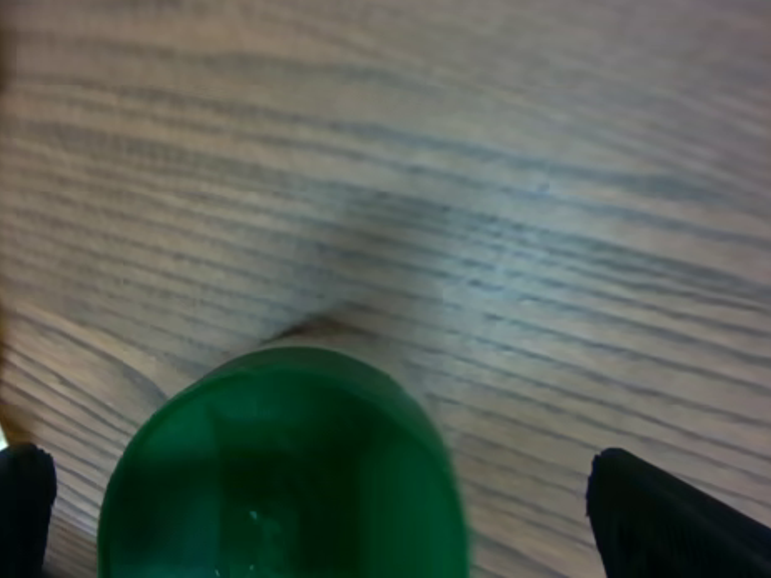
To get my fingers lined up with the green-lidded container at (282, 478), which way and how far do I move sideways?
Answer:
left 0.8cm
